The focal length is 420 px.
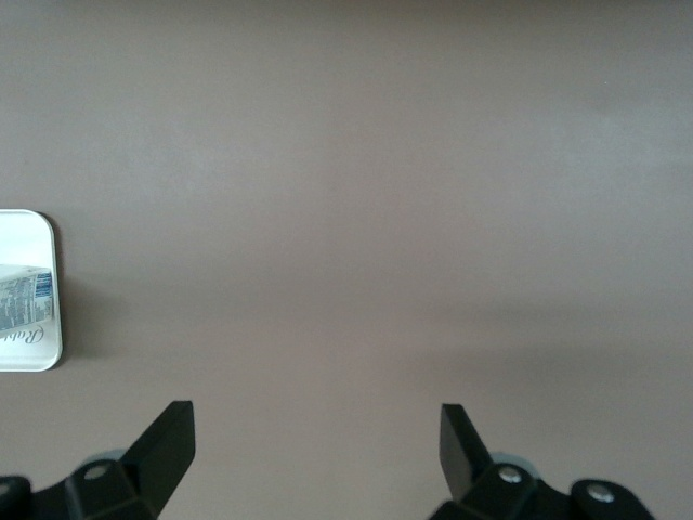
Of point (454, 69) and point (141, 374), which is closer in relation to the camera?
point (454, 69)

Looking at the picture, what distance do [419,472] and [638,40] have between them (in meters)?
0.639

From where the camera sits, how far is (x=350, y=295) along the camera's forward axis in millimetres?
565

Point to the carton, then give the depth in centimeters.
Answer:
[24, 298], 52.7 centimeters

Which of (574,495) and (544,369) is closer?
(574,495)

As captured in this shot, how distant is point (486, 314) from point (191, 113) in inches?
18.58

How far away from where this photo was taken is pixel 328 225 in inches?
21.83

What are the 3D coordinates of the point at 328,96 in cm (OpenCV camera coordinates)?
(-2.6, -21.1, 53.4)

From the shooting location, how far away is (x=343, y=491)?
0.599 metres

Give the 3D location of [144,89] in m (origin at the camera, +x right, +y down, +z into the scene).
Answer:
(-0.264, -0.222, 0.536)

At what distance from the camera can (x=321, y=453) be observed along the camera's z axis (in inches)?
23.35

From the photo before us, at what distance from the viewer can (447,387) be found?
57.8 cm

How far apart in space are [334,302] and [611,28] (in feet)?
1.622

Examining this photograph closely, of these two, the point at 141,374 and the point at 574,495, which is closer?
the point at 574,495

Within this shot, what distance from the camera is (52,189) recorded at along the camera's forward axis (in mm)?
553

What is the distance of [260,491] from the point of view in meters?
0.602

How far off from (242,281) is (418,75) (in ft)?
1.157

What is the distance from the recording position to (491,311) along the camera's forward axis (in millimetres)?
565
